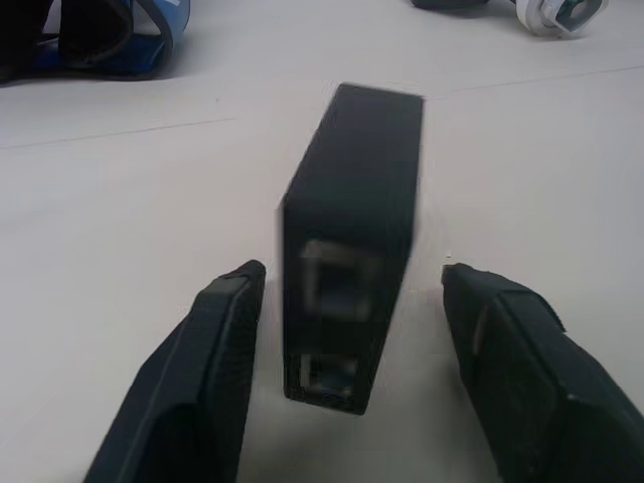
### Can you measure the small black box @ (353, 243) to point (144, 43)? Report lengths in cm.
About 23.4 cm.

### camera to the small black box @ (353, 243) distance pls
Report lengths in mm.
About 63 mm.

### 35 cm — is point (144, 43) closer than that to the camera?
Yes.

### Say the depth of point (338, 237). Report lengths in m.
About 0.063 m.

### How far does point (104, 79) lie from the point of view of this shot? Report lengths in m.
About 0.239 m.

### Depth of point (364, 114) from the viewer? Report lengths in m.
About 0.088 m.

